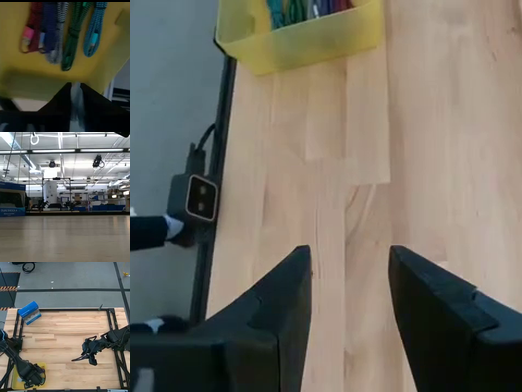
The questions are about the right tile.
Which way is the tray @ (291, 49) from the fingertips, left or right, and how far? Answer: Roughly 4.4 cm left for the tray @ (291, 49).
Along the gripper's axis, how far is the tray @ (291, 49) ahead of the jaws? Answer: Still 33.9 cm.
